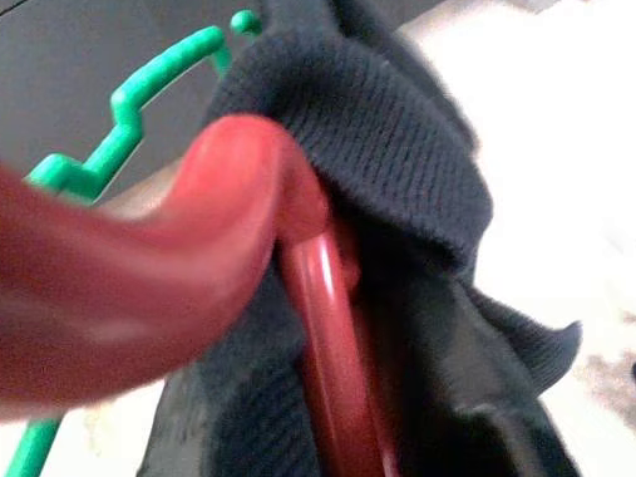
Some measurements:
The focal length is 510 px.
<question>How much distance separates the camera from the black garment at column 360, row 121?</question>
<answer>6.7 cm.</answer>
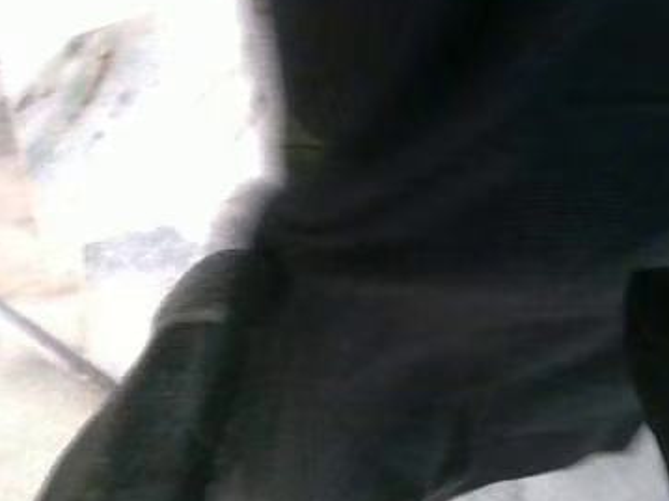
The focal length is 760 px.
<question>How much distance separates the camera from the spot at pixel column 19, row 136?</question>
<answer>99.5 cm.</answer>
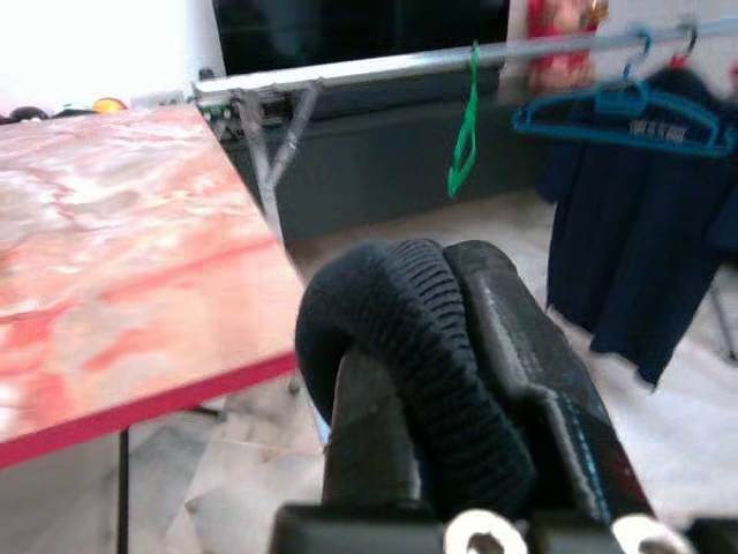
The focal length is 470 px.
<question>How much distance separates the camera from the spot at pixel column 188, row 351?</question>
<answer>25.5 cm.</answer>
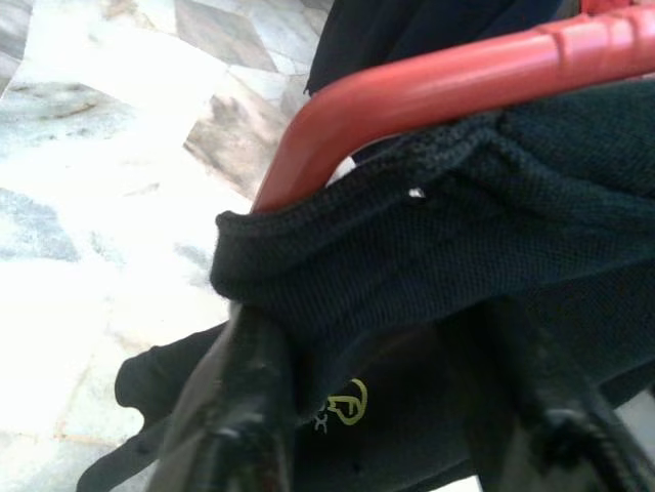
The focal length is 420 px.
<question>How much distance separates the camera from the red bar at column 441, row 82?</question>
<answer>5.9 cm.</answer>
